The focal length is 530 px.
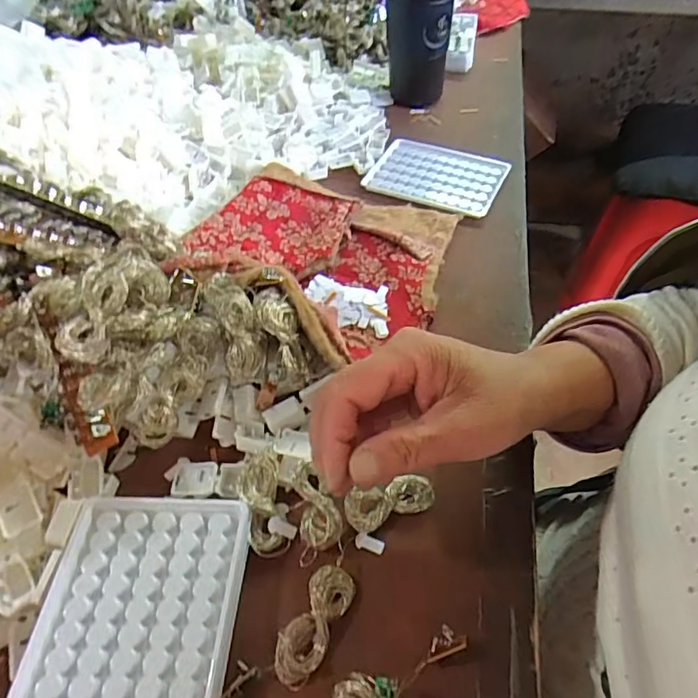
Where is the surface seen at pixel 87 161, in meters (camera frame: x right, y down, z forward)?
(-0.227, -0.164, 0.480)

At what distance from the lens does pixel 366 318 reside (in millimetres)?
409

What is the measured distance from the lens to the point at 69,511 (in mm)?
311

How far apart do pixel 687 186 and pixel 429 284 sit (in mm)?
740

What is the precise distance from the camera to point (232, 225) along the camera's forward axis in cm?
46.7

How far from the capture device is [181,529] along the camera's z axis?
0.304m

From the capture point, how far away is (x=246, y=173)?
1.753 ft

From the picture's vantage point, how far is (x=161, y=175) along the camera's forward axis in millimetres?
504

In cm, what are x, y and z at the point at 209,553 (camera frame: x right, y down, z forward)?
(-7.5, 11.2, 29.4)

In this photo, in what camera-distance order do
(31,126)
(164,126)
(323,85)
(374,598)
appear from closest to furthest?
1. (374,598)
2. (31,126)
3. (164,126)
4. (323,85)

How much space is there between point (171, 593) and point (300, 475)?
91 mm

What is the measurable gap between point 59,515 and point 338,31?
654mm

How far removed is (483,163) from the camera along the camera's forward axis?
550 mm

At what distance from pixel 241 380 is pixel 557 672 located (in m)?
0.266

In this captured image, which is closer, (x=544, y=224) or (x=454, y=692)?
(x=454, y=692)

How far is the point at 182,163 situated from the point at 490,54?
0.460 metres

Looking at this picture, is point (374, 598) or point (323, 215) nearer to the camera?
point (374, 598)

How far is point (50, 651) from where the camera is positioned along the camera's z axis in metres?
0.271

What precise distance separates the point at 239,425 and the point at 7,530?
13.4cm

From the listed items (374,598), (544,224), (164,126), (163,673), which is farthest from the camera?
(544,224)

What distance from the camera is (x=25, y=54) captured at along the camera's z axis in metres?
0.511

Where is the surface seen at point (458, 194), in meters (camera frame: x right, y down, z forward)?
(0.107, -0.150, 0.514)
